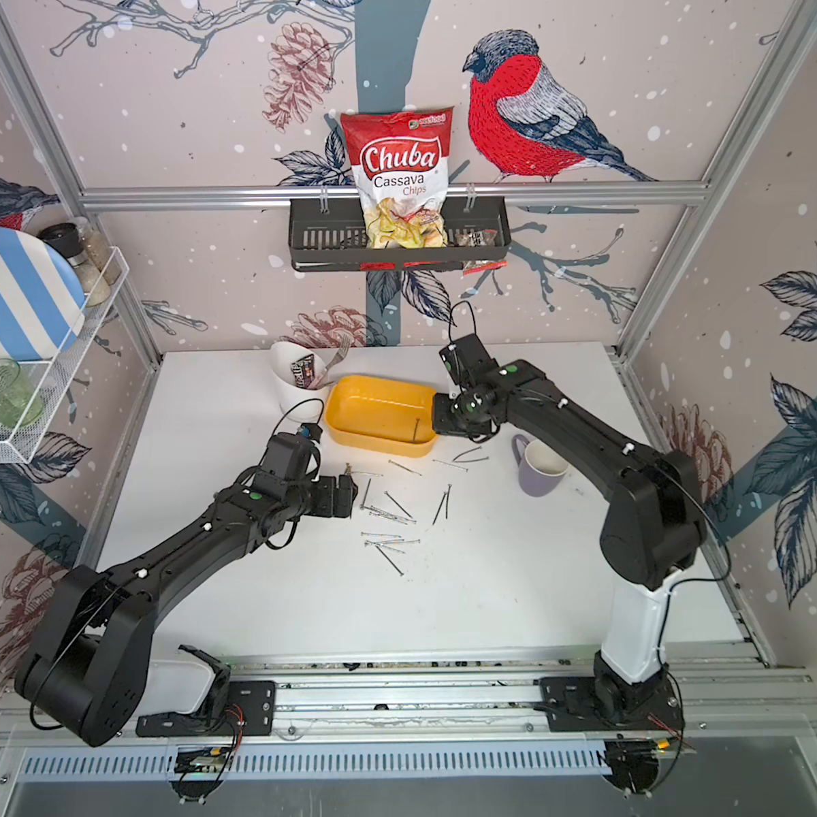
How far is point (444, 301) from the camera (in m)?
1.188
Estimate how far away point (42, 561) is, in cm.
86.5
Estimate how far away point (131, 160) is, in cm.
91.8
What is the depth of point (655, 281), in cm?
111.1
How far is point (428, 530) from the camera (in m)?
0.935
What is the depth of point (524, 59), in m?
0.810
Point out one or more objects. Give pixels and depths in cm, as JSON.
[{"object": "dark lid spice jar", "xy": [66, 237], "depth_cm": 80.9}, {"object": "blue white striped plate", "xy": [8, 293], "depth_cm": 74.6}, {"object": "red cassava chips bag", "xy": [399, 156], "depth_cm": 81.3}]
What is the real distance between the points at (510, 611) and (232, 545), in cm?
52.4
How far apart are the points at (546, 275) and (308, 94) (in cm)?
64.8
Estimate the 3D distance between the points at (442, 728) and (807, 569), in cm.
62.2
